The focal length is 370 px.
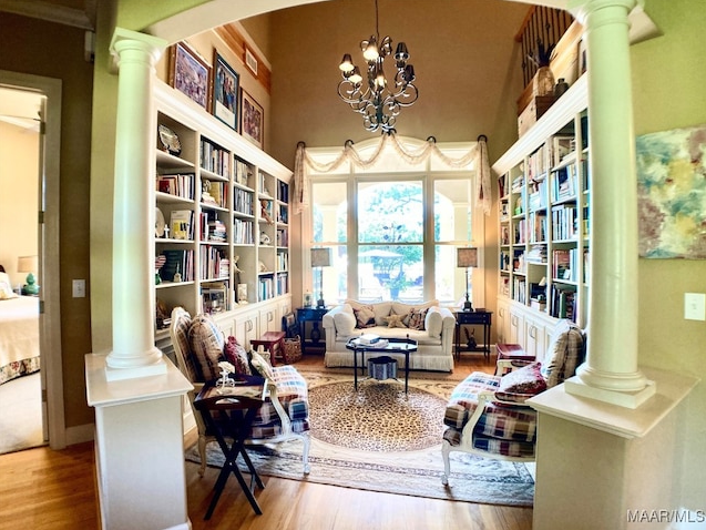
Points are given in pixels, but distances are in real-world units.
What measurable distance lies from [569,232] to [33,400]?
511cm

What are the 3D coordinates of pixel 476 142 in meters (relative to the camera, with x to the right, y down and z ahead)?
(1.78, -1.77, 5.38)

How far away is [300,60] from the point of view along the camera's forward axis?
573 cm

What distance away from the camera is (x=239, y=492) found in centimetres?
219

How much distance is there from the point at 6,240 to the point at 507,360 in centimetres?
773

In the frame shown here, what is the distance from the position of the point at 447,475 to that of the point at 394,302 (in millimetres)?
3120

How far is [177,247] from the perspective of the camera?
3289mm

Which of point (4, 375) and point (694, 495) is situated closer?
point (694, 495)

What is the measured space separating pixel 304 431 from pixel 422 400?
1.55 meters

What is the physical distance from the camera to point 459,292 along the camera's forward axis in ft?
18.6

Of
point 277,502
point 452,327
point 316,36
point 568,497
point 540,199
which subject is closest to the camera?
point 568,497

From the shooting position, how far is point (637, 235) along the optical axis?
5.36 ft

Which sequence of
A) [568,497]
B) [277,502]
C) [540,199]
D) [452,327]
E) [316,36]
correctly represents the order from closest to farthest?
[568,497] → [277,502] → [540,199] → [452,327] → [316,36]

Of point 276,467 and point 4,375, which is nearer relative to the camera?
point 276,467

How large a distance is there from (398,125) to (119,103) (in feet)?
14.1

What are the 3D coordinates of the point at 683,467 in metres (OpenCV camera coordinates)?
(1.53, 0.94, 1.72)

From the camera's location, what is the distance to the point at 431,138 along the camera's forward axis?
17.7ft

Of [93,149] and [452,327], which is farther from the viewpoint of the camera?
[452,327]

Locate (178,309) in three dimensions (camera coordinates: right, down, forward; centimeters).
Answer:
(-120, 31, 256)

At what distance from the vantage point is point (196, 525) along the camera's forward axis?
1.92m

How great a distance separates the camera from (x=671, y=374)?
68.1 inches

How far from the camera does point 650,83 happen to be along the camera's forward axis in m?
1.78

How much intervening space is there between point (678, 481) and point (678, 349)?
612mm
